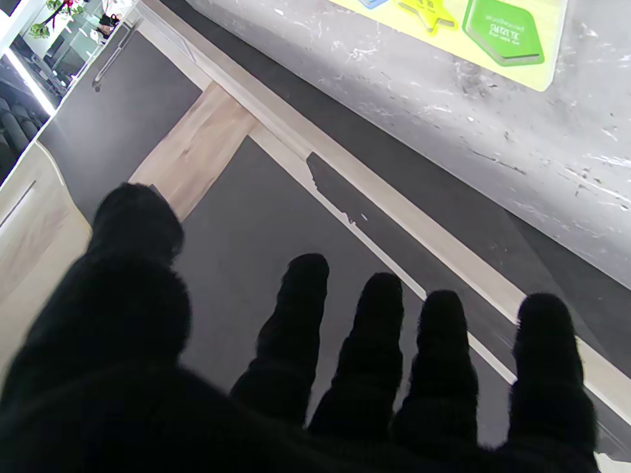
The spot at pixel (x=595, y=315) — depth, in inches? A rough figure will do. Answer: Approximately 16 in.
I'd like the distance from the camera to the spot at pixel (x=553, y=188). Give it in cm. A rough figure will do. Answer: Roughly 29 cm.
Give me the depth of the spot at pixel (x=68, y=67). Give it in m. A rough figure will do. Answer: Looks like 2.68 m.
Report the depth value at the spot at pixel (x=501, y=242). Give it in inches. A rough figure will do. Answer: I'd estimate 19 in.
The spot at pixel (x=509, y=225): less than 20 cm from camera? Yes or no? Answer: no
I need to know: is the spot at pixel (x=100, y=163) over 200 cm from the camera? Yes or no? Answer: no
